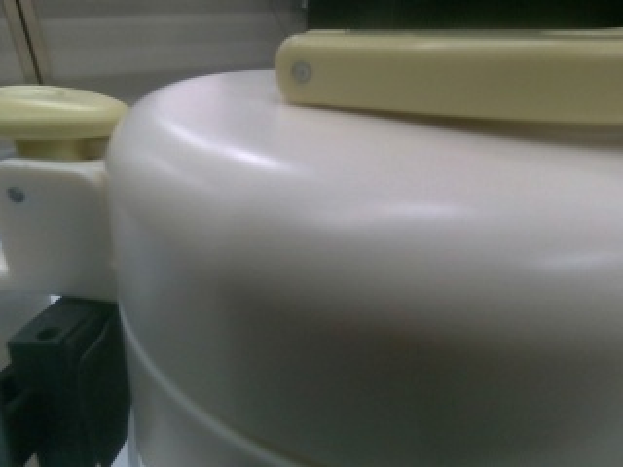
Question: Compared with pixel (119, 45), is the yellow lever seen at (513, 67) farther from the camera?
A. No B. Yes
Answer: A. No

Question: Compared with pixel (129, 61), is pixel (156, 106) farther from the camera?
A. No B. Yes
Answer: A. No

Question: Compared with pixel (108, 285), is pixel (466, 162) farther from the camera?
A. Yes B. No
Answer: B. No

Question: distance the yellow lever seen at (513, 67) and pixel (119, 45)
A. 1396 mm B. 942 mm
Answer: A. 1396 mm

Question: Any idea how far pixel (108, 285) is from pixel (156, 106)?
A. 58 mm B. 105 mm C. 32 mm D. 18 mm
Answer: C. 32 mm

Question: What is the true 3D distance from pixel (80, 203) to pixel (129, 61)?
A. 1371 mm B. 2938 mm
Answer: A. 1371 mm

